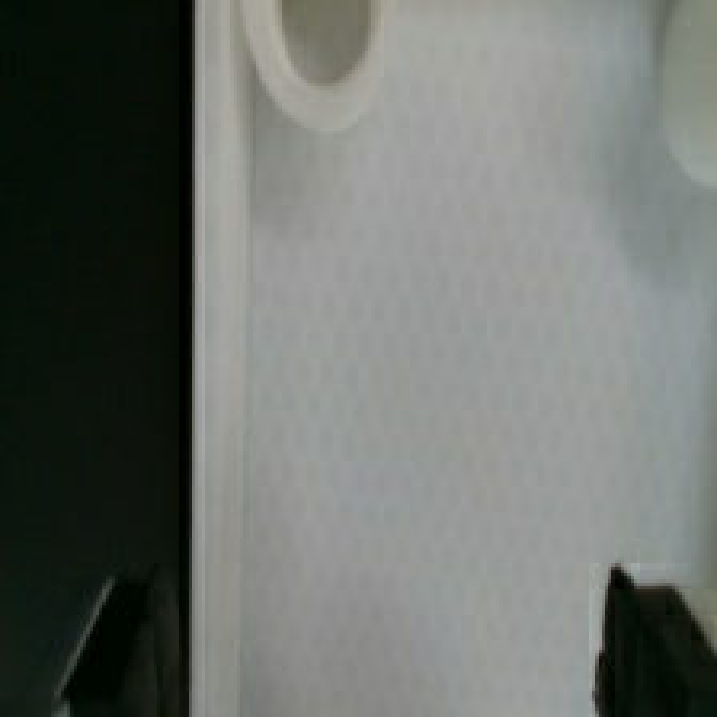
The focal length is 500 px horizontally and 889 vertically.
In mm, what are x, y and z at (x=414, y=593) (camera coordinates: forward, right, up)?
(154, 16, -41)

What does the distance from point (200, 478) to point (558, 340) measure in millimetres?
102

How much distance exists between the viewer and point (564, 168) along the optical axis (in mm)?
141

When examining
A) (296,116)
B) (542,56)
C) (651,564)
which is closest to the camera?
(296,116)

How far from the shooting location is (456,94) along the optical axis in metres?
0.14

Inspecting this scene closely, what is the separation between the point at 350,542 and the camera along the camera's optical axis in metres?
0.15

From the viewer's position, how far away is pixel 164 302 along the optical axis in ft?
0.47

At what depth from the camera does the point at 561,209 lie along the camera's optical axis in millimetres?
142

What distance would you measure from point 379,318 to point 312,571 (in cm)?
4.7

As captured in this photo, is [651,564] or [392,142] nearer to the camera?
[392,142]

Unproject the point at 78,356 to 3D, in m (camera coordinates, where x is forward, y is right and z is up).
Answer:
(0.143, -0.080, -0.001)

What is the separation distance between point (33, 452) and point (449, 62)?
133 mm

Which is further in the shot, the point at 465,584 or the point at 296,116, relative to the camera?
the point at 465,584

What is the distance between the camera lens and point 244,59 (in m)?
0.13

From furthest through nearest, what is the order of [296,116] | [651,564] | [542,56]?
[651,564] → [542,56] → [296,116]

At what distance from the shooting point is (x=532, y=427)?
150 mm

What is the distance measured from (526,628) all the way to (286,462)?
0.263 ft

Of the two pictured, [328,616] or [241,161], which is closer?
[241,161]

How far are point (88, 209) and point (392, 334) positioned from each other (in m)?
0.09

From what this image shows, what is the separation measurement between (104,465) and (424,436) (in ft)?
0.31

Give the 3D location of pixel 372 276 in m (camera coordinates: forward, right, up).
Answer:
(0.142, 0.003, 0.012)

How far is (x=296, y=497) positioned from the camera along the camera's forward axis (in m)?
0.15

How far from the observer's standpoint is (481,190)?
14.0 cm
